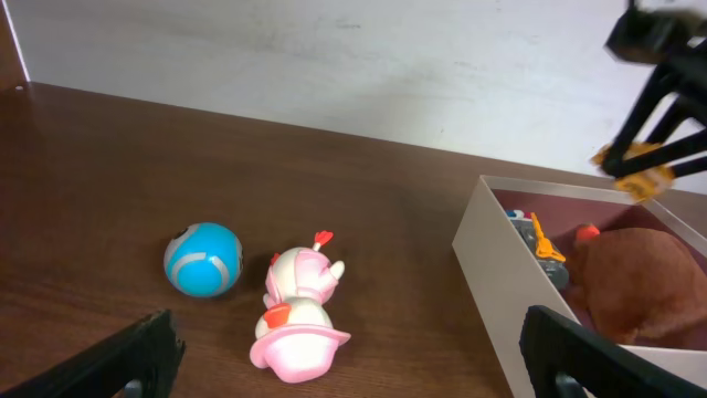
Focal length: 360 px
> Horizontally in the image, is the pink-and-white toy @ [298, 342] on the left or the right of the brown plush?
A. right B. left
B
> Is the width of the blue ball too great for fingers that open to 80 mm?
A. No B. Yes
A
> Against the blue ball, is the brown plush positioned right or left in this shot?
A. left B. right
B
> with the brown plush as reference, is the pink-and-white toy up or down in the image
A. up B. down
B
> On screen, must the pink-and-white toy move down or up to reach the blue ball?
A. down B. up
B
